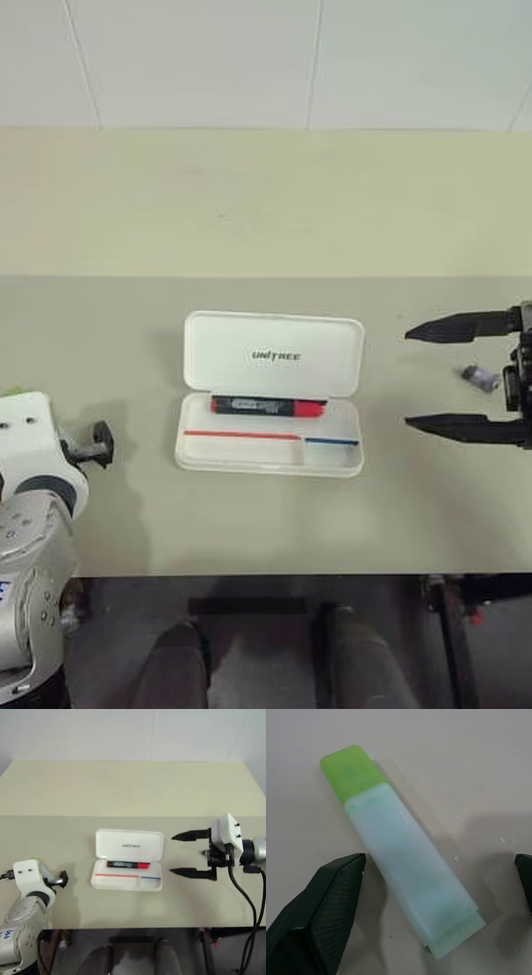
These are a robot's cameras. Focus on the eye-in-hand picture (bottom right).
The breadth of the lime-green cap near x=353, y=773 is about 2.4 cm.
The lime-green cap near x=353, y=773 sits 10.6 cm from the camera.
